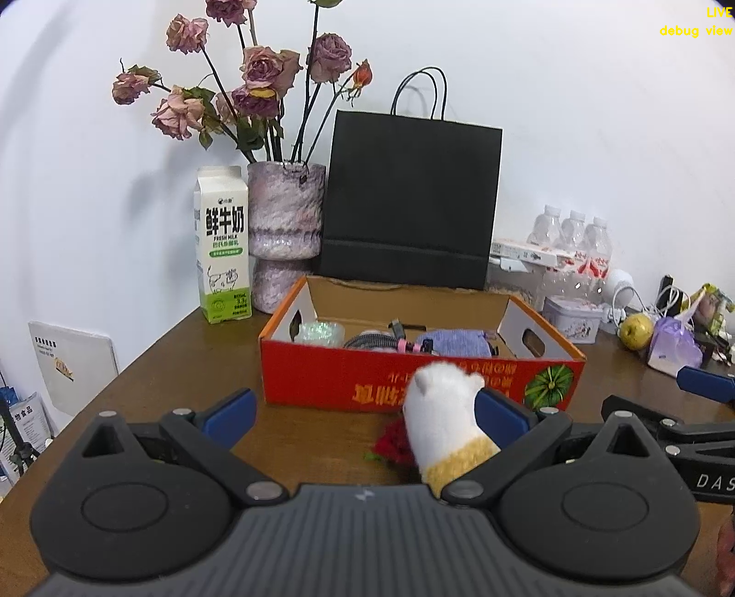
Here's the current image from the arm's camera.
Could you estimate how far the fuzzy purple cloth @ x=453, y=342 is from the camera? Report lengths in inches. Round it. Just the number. 16
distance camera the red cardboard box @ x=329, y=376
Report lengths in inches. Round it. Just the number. 12
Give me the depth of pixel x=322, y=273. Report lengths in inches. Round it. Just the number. 20
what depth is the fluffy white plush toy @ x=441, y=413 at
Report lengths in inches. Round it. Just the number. 8
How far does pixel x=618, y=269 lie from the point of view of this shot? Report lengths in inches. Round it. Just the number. 23
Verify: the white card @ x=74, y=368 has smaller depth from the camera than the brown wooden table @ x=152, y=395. no
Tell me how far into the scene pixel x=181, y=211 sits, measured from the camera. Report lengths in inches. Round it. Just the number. 23
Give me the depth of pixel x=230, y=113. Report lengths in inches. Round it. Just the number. 18
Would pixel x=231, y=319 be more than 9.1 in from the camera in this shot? yes
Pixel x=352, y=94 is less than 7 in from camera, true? no
